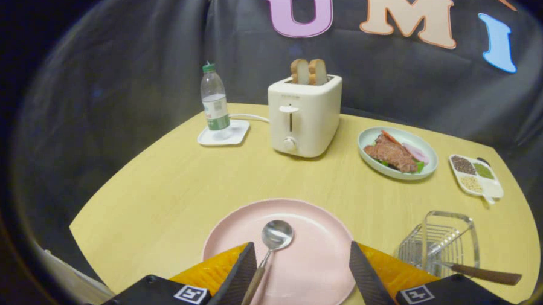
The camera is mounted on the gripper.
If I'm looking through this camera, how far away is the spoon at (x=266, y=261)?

0.236 meters.

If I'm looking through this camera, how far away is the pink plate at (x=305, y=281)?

0.204 meters.

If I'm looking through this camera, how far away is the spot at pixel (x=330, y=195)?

0.337 meters.

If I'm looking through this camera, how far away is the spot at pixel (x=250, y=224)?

0.292 meters.

